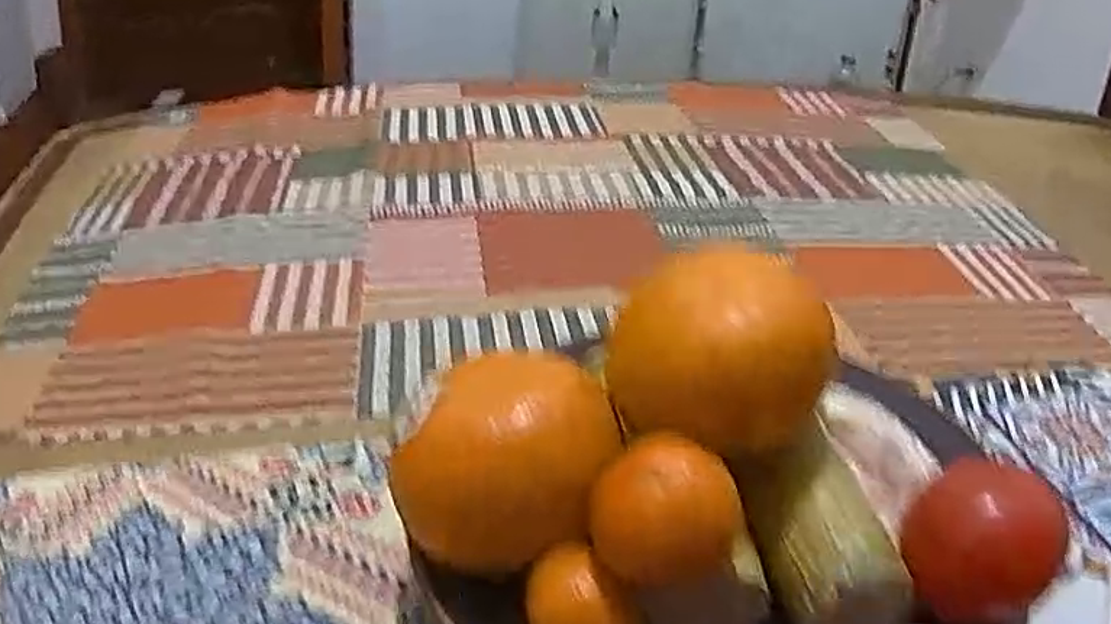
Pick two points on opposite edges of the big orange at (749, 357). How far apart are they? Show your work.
Actual span ≈ 6.1 cm
Edges: (613, 320), (830, 380)
Apparent span = √((830 − 613)² + (380 − 320)²) = 225 px
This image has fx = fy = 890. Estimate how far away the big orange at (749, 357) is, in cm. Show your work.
Depth = focal length × actual span ÷ apparent span = 890 × 6.1 ÷ 225 = 24.1 cm
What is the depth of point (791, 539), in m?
0.240
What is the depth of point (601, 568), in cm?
21.9
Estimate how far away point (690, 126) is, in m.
1.157
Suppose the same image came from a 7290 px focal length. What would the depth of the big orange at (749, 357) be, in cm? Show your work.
Depth = focal length × actual span ÷ apparent span = 7290 × 6.1 ÷ 225 = 197.6 cm
